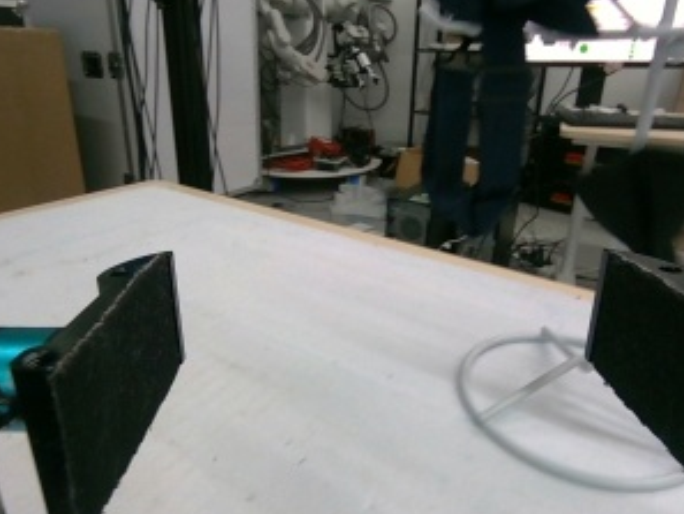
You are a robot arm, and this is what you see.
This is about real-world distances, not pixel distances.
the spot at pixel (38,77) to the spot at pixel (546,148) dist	232 centimeters
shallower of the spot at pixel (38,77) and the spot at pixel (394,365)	the spot at pixel (394,365)
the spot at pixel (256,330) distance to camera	37 centimeters
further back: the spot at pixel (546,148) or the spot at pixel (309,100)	the spot at pixel (309,100)
